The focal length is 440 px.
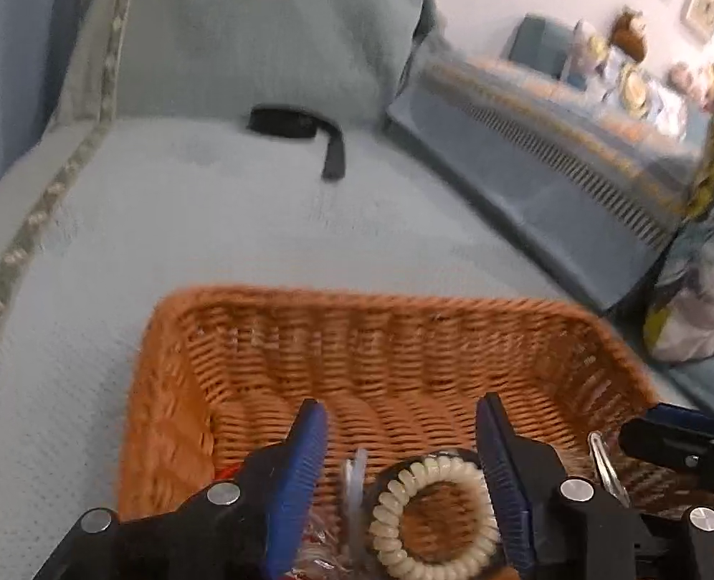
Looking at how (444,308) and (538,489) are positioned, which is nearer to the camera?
(538,489)

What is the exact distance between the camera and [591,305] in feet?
1.547

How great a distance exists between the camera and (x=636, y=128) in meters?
0.523

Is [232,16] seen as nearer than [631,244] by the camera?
No

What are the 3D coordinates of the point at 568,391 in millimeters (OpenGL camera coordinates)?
(149, -72, -281)

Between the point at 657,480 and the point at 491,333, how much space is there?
0.479 ft

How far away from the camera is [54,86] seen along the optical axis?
0.701 meters

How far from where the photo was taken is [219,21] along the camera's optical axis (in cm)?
76.1

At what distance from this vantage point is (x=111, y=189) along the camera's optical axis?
18.50 inches

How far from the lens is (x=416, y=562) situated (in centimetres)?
14.3

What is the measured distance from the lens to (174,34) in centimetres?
74.0

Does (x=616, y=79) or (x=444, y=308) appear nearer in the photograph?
(x=444, y=308)

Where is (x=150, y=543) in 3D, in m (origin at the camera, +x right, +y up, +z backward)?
(-0.041, -0.048, -0.068)

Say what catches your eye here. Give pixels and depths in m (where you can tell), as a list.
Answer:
- cream coil ring (431,525)
- wicker basket (391,327): 0.259 m
- black strap (298,127): 0.802 m

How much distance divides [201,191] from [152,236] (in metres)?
0.127

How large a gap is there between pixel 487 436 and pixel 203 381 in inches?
6.81

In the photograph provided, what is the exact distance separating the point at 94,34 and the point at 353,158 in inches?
24.31

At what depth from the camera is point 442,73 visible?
85.0 centimetres
